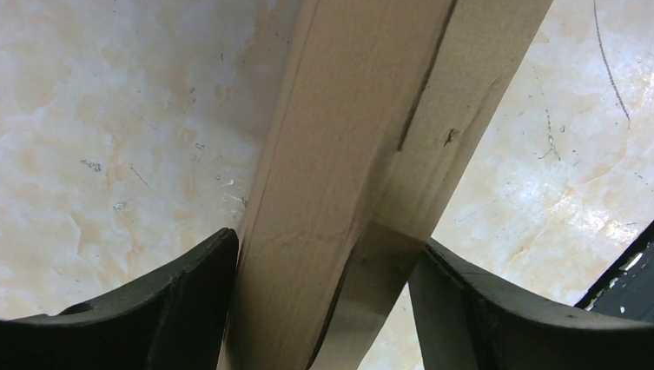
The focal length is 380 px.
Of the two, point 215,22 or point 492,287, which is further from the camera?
point 215,22

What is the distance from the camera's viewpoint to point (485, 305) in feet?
0.258

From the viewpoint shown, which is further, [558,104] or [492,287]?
[558,104]

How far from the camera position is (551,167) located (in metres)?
0.212

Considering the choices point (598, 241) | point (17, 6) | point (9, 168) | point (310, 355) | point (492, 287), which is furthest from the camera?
point (598, 241)

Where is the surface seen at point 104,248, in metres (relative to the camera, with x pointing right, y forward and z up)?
(-0.128, 0.211, -0.037)

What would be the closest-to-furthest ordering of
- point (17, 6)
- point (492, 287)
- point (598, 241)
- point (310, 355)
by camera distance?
1. point (492, 287)
2. point (310, 355)
3. point (17, 6)
4. point (598, 241)

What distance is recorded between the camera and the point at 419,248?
116 mm

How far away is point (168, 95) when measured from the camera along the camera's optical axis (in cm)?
18.1

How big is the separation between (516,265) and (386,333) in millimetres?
95

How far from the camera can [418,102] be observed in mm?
89

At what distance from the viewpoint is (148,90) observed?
179mm

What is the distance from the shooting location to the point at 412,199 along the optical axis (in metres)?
0.104

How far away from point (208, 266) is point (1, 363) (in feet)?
0.220

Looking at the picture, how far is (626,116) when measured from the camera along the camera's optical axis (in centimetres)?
20.4

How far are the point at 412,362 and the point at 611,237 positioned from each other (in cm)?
15.4

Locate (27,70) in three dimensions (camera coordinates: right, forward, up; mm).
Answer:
(-140, 171, 53)

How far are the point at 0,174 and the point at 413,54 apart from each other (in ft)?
0.711

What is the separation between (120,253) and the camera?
0.213m

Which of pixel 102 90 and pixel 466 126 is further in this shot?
pixel 102 90

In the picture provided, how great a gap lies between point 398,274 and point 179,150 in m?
0.132

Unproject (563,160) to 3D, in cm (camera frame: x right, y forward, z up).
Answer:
(13.2, 21.1, 1.4)

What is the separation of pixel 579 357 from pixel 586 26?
0.628 ft
